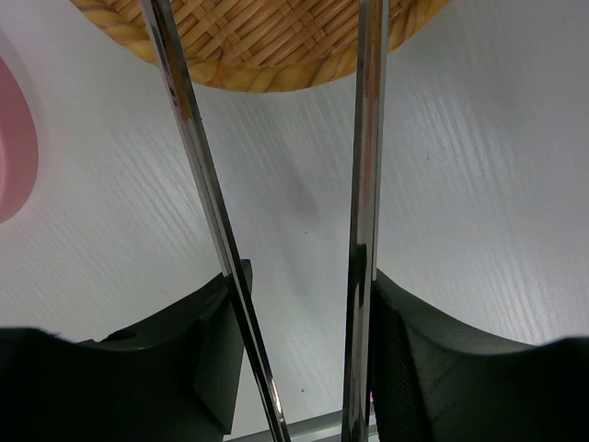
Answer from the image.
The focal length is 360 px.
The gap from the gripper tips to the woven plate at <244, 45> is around 90 mm.
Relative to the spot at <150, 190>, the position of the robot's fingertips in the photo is lower.
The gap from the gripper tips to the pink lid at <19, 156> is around 140 mm.
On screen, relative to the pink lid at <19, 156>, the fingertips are lower.
